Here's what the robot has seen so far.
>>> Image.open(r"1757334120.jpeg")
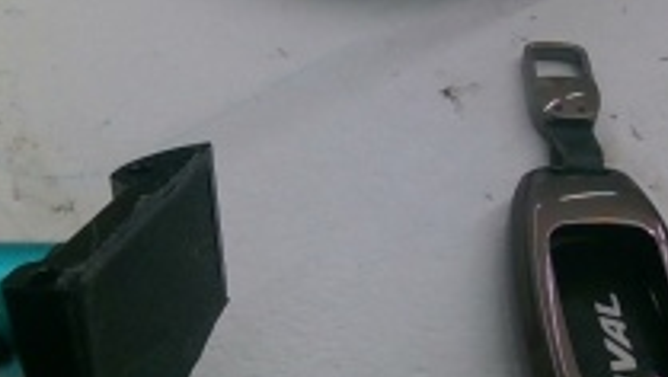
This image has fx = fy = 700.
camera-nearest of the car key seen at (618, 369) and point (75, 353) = point (75, 353)
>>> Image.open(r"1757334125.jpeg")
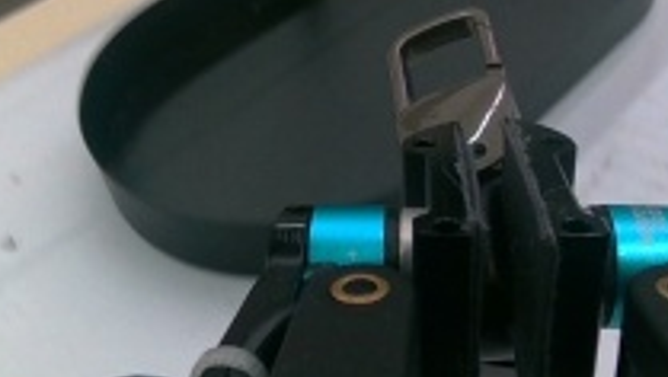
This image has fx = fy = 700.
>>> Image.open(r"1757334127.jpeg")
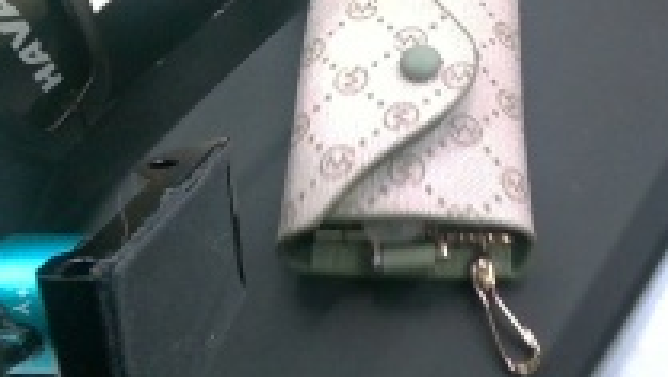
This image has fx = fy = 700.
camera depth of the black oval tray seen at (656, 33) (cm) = 21.1
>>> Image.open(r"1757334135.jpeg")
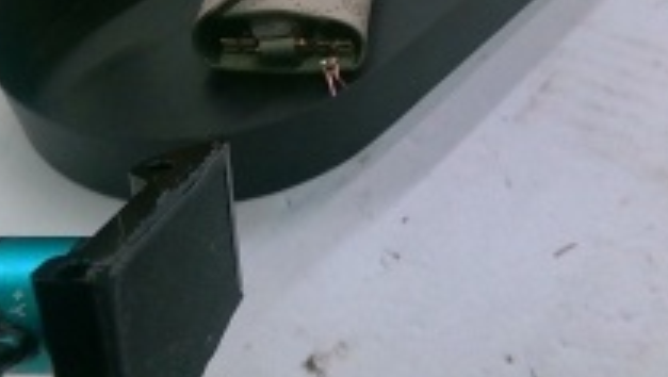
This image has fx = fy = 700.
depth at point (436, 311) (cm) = 19.2
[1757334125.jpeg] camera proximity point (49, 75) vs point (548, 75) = point (548, 75)
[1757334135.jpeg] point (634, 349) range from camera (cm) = 17.8
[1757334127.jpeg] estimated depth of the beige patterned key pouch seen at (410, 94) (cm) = 16.5
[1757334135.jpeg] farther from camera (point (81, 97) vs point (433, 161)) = point (81, 97)
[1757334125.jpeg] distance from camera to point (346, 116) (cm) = 28.6
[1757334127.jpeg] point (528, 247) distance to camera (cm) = 16.6
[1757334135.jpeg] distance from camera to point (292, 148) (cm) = 21.7
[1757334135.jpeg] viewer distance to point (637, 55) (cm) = 25.8
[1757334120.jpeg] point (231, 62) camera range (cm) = 22.8
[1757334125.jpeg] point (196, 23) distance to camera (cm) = 31.5
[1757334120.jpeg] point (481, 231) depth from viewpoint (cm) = 17.8
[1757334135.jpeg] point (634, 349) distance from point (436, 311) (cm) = 5.4
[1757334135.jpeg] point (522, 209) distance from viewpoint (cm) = 21.3
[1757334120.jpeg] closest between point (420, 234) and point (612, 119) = point (420, 234)
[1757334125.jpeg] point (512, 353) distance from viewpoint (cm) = 9.2
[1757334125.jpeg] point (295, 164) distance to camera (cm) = 27.1
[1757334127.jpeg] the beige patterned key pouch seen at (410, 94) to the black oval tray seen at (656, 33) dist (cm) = 10.1
